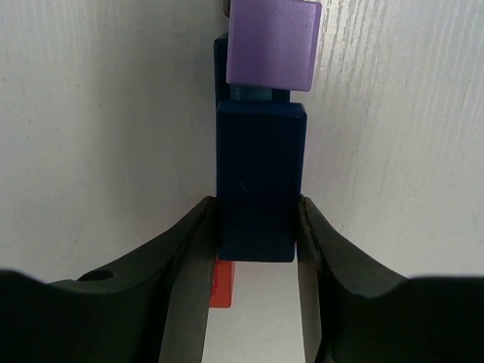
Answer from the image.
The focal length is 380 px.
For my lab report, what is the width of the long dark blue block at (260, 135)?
3.0cm
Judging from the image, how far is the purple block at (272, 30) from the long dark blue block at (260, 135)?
3.5cm
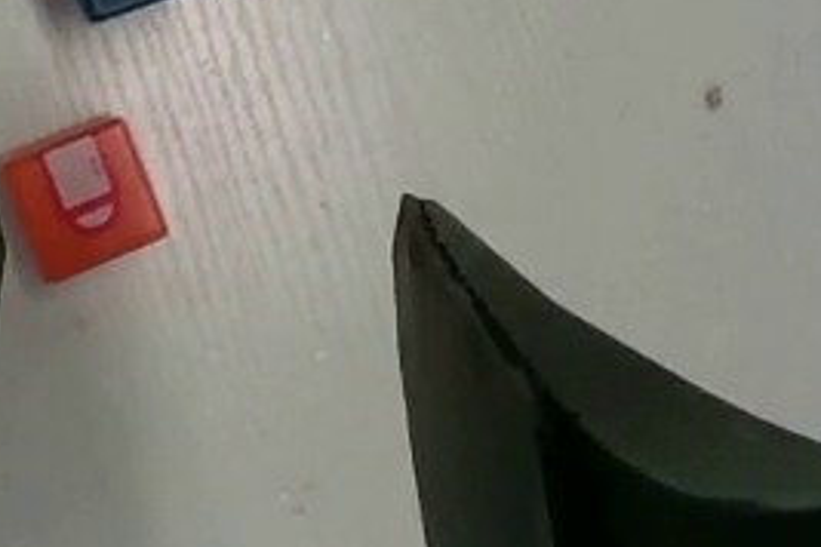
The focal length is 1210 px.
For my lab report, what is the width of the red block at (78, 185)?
3.0cm
